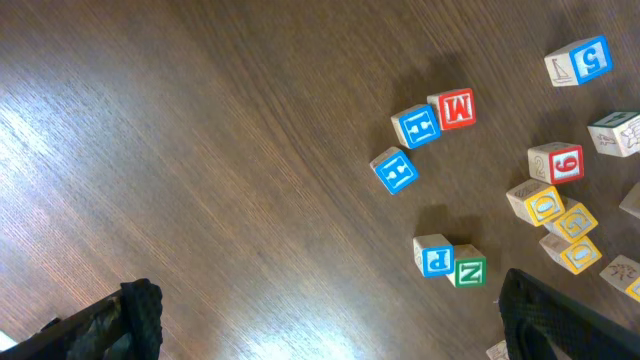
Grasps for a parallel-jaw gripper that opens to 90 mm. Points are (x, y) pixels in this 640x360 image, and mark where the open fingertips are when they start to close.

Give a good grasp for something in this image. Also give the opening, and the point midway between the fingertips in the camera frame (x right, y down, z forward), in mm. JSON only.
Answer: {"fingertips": [[418, 86], [438, 143]], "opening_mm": 57, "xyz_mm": [101, -60, 301]}

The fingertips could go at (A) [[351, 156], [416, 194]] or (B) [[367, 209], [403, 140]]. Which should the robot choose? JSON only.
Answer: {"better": "A", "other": "blocked"}

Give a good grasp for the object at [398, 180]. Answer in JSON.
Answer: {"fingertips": [[363, 174], [419, 160]]}

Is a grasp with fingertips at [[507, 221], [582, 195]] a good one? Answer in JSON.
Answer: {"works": true}

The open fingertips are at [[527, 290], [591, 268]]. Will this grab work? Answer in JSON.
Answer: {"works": false, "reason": "misses"}

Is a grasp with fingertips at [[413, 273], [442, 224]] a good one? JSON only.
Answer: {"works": true}

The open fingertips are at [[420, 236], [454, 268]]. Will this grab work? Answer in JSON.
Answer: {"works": false, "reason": "finger_hits_object"}

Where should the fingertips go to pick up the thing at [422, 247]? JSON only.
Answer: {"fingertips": [[433, 280], [457, 229]]}

